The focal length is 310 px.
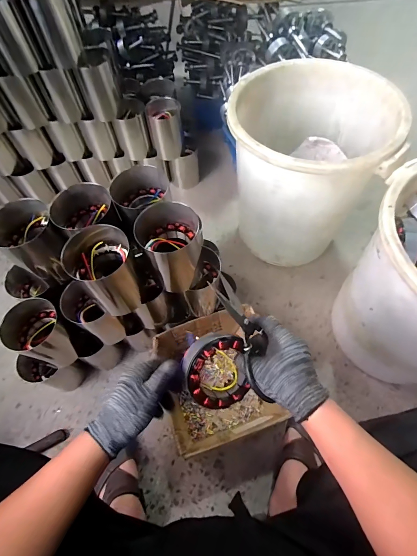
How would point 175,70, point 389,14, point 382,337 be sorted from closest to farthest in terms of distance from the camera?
point 382,337
point 175,70
point 389,14

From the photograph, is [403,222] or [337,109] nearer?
[403,222]

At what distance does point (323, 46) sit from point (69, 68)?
0.780 meters

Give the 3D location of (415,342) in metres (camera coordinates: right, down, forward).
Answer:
(0.433, 0.136, 0.644)

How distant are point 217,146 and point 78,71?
60.9 centimetres

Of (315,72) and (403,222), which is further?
(315,72)

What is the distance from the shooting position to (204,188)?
123.3 centimetres

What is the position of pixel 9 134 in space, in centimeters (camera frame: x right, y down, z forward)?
(-65.5, -47.2, 101.1)

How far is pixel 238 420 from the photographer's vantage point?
2.725ft

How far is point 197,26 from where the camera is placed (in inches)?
47.34

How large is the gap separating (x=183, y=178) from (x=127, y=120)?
281 mm

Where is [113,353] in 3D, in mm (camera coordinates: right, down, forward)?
(-278, 221, 898)

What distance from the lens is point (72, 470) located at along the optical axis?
1.222ft

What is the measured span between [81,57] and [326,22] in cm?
76.1

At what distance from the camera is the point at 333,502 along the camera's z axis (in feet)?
1.379

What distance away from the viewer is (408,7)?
1.925 metres

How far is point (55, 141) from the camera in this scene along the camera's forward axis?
109.3cm

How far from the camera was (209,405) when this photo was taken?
18.31 inches

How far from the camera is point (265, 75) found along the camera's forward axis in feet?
2.609

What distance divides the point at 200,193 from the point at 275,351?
0.930m

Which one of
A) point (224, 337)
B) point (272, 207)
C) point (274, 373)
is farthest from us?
point (272, 207)

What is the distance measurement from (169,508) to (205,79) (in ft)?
4.860

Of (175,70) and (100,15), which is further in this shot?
(175,70)
